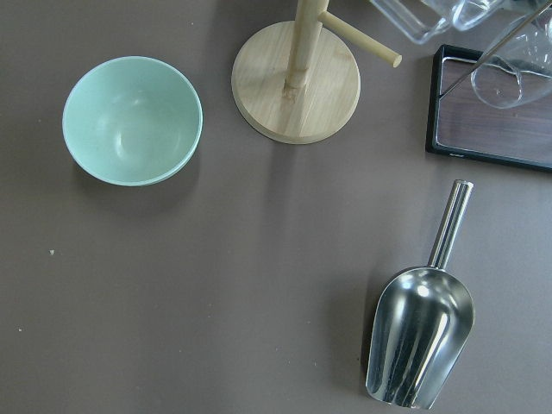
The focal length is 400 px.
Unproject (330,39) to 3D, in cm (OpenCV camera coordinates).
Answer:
(6.4, -19.6, 47.0)

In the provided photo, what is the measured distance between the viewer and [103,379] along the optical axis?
15.67 inches

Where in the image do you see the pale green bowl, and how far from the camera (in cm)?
[132,120], 43.8 cm

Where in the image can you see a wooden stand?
[296, 82]

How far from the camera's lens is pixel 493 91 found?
0.478 m

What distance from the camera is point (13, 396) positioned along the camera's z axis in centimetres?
39.0

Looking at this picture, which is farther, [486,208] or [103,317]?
[486,208]

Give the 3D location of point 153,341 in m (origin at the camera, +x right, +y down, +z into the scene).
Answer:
(-0.126, 0.139, 0.408)

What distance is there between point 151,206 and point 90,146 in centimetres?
8.6

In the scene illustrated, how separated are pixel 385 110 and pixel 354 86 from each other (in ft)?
0.154

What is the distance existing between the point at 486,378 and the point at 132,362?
36.9cm

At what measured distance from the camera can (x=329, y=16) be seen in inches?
12.94

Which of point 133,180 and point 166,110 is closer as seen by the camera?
point 133,180

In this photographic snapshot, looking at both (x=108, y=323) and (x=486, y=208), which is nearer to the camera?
(x=108, y=323)

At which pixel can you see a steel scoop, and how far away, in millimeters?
(423, 332), 412 millimeters

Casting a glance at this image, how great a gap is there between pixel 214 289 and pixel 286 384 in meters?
0.122

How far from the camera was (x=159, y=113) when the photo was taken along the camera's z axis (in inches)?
17.31

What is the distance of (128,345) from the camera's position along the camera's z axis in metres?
0.405

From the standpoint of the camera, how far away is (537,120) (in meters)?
0.476

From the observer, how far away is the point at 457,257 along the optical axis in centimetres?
44.3
